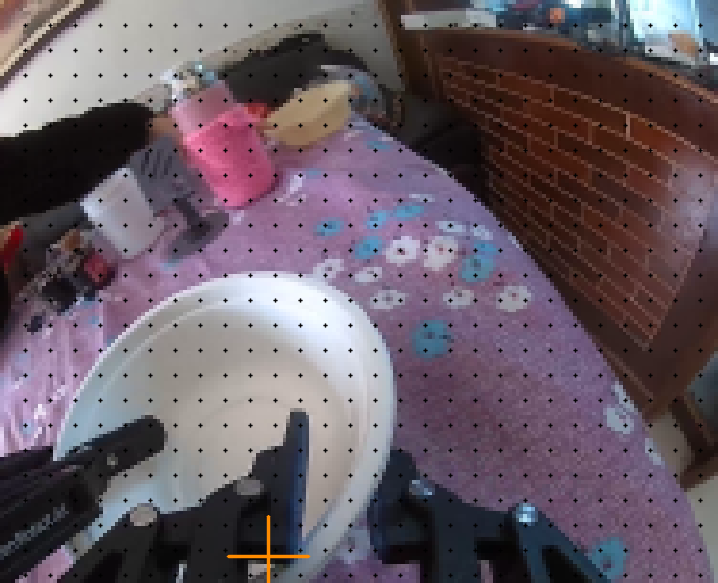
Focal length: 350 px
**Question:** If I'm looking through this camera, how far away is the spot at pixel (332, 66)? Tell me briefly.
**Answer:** Roughly 101.4 centimetres from the viewpoint.

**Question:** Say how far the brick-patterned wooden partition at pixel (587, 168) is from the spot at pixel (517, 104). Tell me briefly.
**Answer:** That's roughly 24.7 centimetres.

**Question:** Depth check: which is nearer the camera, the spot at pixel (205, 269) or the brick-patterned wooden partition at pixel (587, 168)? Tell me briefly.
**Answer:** The spot at pixel (205, 269) is closest.

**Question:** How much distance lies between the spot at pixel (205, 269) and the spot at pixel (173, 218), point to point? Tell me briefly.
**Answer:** It comes to 18.7 centimetres.

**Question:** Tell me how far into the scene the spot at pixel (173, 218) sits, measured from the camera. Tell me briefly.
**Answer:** Roughly 43.4 centimetres.

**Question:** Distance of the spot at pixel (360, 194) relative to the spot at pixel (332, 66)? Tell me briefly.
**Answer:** Roughly 100.6 centimetres in a straight line.

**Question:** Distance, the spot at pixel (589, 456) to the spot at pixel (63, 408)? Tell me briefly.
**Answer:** It comes to 42.1 centimetres.

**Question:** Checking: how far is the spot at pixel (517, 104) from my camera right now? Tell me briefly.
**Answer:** Roughly 72.9 centimetres from the viewpoint.

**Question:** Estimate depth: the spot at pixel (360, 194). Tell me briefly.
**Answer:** 29.6 centimetres from the camera.

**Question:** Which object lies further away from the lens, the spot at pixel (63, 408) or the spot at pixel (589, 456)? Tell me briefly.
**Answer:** The spot at pixel (63, 408) lies farther out.

